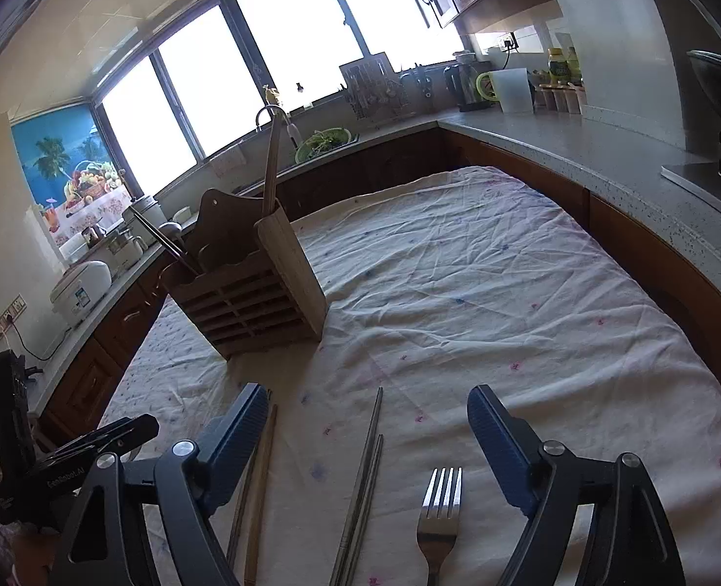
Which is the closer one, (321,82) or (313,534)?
(313,534)

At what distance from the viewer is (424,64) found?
57.16 inches

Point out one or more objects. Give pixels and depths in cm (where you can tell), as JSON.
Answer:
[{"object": "rice cooker", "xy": [81, 292]}, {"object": "slatted wooden utensil holder", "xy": [257, 297], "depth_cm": 28.7}, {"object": "metal chopsticks", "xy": [364, 474], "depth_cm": 18.0}, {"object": "fork", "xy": [437, 513], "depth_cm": 13.2}, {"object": "grey counter", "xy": [604, 135]}, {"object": "kettle", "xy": [463, 86], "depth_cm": 101.0}]

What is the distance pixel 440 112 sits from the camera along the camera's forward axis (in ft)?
4.07

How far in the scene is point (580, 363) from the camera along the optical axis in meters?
0.17

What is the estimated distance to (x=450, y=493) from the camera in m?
0.14

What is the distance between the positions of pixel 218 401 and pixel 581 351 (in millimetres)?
351

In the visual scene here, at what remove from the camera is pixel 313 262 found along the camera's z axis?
46.9 centimetres

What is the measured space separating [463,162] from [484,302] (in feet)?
2.87

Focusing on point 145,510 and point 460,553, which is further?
point 145,510

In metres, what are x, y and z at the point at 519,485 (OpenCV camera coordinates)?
(0.044, 0.053, 0.062)

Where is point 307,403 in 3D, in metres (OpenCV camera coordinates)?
(-0.047, 0.097, 0.252)

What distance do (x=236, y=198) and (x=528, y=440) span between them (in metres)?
0.32

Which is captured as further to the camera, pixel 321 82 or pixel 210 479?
pixel 321 82

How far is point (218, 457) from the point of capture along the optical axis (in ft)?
0.22

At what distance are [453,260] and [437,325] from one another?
10.5cm

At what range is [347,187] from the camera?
1255 mm

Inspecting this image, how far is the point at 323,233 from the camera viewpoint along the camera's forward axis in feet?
1.78
